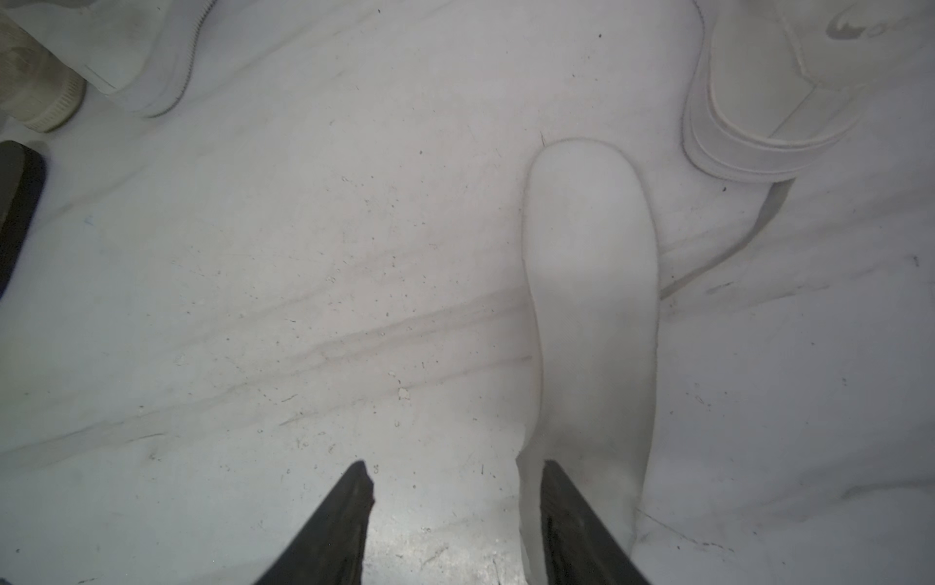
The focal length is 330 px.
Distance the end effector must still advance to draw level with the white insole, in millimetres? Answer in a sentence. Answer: To be level with the white insole, the gripper must still advance 142 millimeters.
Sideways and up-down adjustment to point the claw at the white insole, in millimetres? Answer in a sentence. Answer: The alignment correction needed for the white insole in the gripper's frame is 84 millimeters right and 25 millimeters up.
